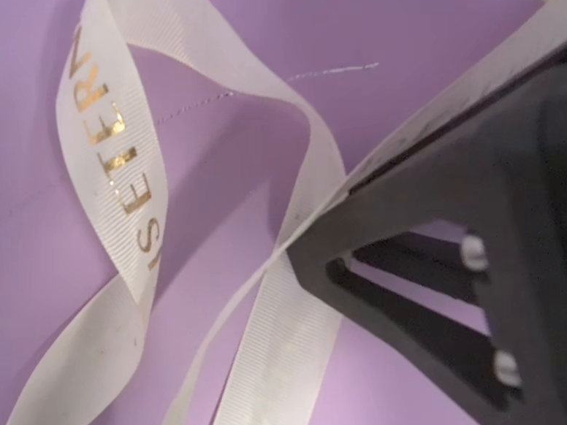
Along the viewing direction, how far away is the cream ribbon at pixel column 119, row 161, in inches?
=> 4.6
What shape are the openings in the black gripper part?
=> They are long, slanted openings that narrow toward the tip.
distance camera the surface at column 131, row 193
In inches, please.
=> 4.7
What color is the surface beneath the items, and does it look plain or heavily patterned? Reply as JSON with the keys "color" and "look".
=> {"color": "purple", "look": "plain"}
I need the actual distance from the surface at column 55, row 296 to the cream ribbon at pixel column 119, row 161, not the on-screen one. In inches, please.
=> 1.7
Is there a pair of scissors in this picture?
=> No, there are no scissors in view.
